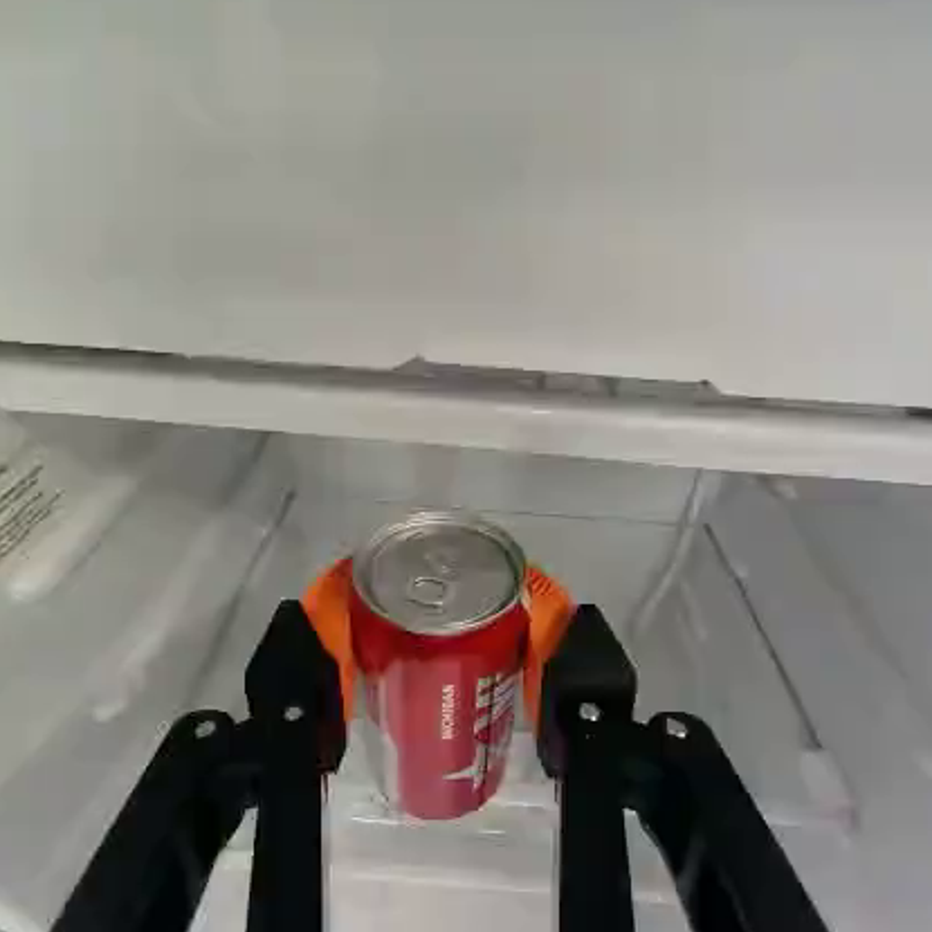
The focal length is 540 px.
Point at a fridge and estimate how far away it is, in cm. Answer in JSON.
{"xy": [151, 266], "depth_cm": 12.1}
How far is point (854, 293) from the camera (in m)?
0.120
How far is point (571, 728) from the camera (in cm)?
12.4
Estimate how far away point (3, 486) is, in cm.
17.9
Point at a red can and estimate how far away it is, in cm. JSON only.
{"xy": [436, 602], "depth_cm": 16.6}
